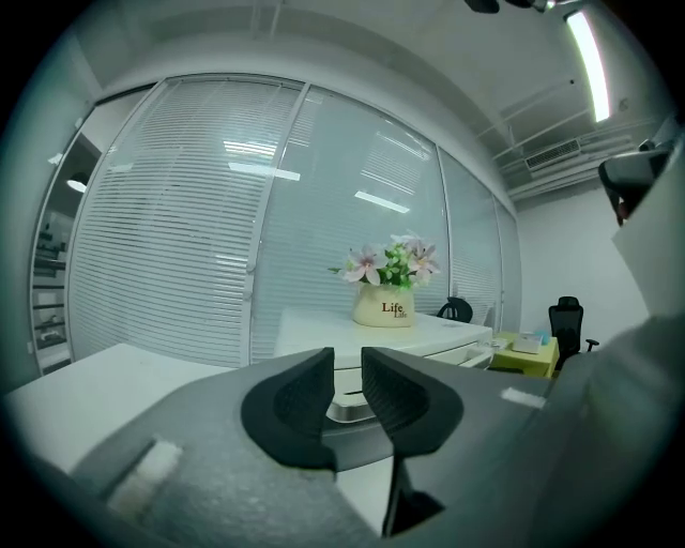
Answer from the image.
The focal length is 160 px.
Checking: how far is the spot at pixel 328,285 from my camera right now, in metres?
0.644
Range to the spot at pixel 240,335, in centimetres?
50.8
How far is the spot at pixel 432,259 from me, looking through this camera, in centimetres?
24.6
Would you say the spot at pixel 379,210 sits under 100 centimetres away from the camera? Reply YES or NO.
YES.
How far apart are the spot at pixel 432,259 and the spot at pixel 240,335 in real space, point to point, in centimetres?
63.9
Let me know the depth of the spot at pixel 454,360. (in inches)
8.4
